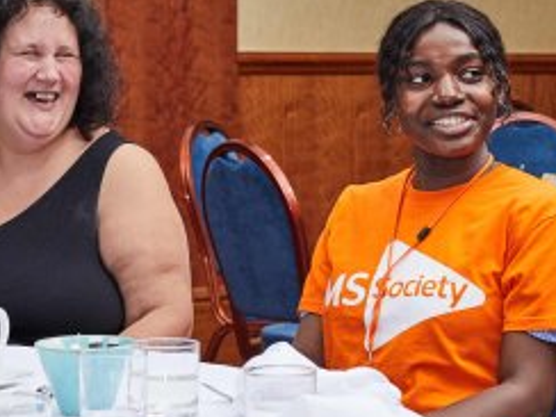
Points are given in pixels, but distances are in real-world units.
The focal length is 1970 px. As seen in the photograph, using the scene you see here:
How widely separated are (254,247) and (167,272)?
1290mm

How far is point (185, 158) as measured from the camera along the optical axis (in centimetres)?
481

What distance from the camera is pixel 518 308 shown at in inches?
107

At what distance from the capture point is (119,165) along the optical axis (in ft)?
11.3

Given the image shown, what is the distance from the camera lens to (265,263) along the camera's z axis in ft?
15.2

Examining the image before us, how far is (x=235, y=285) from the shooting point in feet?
15.5

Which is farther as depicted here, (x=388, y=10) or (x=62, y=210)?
(x=388, y=10)

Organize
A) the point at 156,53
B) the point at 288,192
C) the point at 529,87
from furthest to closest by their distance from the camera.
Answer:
the point at 529,87 → the point at 156,53 → the point at 288,192

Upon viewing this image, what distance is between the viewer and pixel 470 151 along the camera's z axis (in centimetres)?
293

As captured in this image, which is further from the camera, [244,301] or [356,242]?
[244,301]

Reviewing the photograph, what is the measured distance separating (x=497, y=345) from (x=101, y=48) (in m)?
1.12

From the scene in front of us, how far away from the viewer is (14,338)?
332 cm

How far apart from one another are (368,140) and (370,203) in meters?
4.62

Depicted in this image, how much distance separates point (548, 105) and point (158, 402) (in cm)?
596

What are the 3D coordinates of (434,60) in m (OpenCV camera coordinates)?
(0.24, -0.23, 3.02)

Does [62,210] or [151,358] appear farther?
[62,210]

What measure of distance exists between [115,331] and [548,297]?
0.92 m

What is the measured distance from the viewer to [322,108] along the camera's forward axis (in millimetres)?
7455

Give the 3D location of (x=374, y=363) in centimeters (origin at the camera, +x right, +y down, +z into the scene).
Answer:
(14, 22, 282)

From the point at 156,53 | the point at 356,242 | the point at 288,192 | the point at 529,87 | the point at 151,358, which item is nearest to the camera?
the point at 151,358

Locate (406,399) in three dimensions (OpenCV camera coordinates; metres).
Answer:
(0.18, 0.27, 2.78)

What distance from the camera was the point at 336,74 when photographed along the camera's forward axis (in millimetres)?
7432

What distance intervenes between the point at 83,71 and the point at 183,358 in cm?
127
